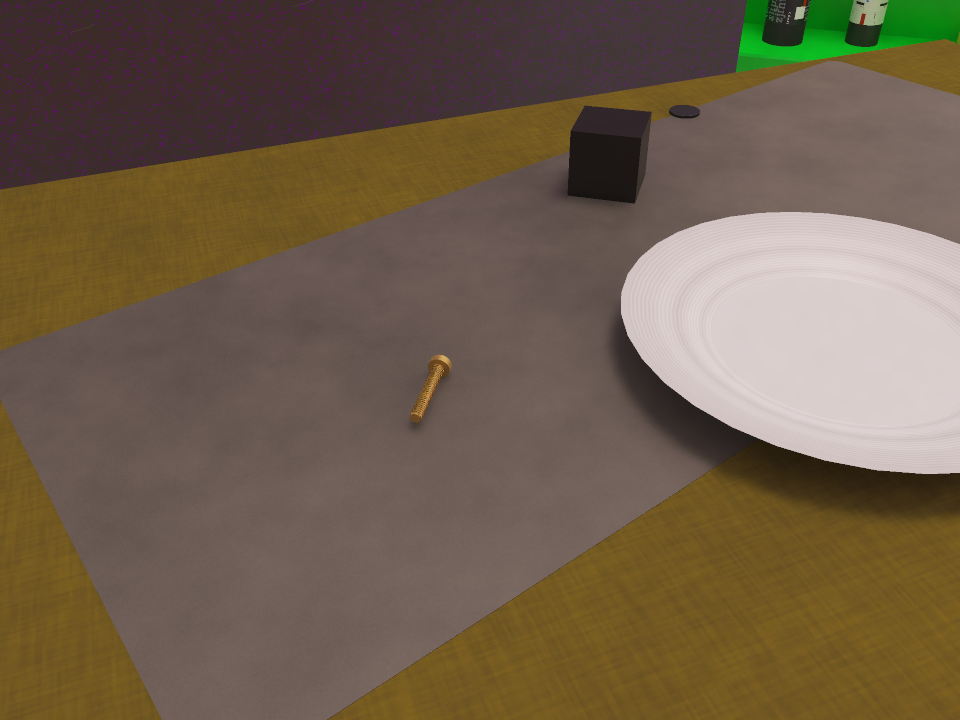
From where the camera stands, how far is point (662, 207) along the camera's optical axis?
0.486 m

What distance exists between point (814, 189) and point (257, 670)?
1.320 feet

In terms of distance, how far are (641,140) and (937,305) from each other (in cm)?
16.9

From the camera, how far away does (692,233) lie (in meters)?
0.426

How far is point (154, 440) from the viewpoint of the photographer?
33.8 cm

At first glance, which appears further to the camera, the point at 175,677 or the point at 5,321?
the point at 5,321

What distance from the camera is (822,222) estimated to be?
435mm

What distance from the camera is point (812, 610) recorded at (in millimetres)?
270

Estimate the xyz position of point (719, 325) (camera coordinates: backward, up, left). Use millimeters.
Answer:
(-387, 15, -106)

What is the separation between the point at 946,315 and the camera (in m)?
0.388

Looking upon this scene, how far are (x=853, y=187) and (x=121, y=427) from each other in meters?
0.410

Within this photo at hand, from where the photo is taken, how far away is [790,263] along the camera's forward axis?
421mm

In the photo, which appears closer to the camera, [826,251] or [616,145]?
[826,251]

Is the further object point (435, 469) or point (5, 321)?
point (5, 321)

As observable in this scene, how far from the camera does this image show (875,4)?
1.612m

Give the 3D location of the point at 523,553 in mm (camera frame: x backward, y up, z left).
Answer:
(-290, -64, -14)

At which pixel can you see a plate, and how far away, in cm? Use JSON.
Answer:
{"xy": [810, 334], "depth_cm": 38.0}

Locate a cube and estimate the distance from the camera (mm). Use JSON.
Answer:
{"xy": [608, 153], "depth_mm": 477}

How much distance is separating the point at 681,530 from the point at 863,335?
0.475ft
